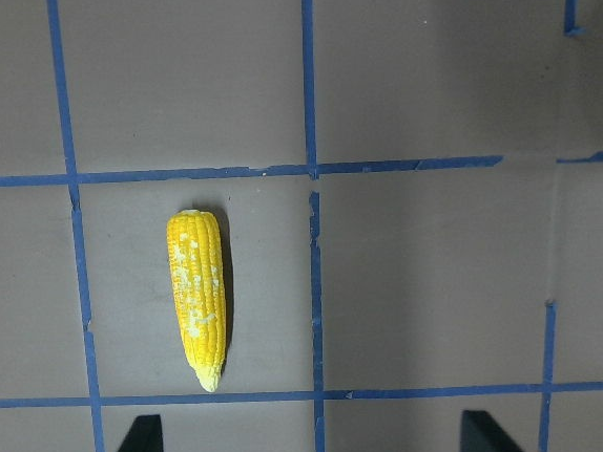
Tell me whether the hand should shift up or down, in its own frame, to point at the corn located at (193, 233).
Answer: It's up.
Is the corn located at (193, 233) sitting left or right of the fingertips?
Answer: I'd say left.
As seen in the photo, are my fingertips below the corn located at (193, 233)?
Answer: Yes.
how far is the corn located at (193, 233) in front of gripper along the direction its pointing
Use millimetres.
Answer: The corn located at (193, 233): 290 mm.
